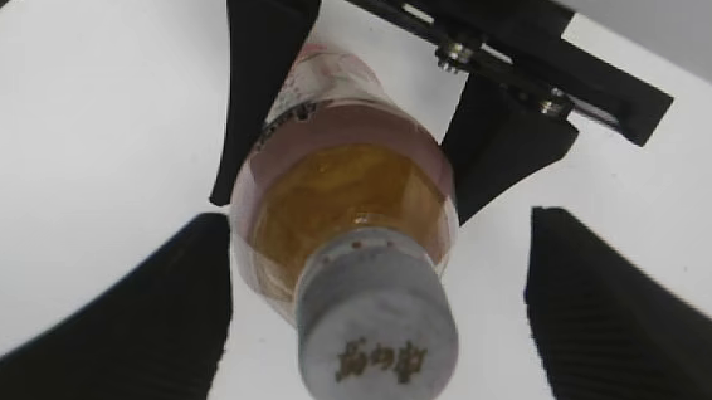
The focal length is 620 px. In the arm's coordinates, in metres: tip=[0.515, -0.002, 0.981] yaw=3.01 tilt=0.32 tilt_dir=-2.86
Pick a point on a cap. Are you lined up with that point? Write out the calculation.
Cap: pixel (378, 332)
Where the gripper would land: (384, 259)
Gap right in the picture ≈ -0.008 m
Gap up in the picture ≈ -0.001 m
Picture right, in the arm's axes = (cos(yaw), sin(yaw)) = (cos(3.01), sin(3.01)) = (-0.991, 0.131)
Picture up, in the arm's axes = (-sin(yaw), cos(yaw)) = (-0.131, -0.991)
Move = gap right * picture right + gap up * picture up = -0.008 * (-0.991, 0.131) + (-0.001) * (-0.131, -0.991) = (0.008, 0.000) m
Target = tip + move = (0.515, -0.002) + (0.008, 0.000) = (0.523, -0.002) m
Distance to move = sqrt(0.008^2 + 0.000^2) = 0.008 m
Lined up (within 0.02 m)? 0.008 < 0.02, so yes
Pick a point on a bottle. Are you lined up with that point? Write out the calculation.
Bottle: pixel (344, 216)
Where the gripper would land: (384, 259)
Gap right in the picture ≈ -0.006 m
Gap up in the picture ≈ 0.004 m
Picture right, in the arm's axes = (cos(yaw), sin(yaw)) = (cos(3.01), sin(3.01)) = (-0.991, 0.131)
Picture up, in the arm's axes = (-sin(yaw), cos(yaw)) = (-0.131, -0.991)
Move = gap right * picture right + gap up * picture up = -0.006 * (-0.991, 0.131) + 0.004 * (-0.131, -0.991) = (0.005, -0.005) m
Target = tip + move = (0.515, -0.002) + (0.005, -0.005) = (0.520, -0.007) m
Distance to move = sqrt(0.005^2 + (-0.005)^2) = 0.007 m
Lined up (within 0.02 m)? 0.007 < 0.02, so yes
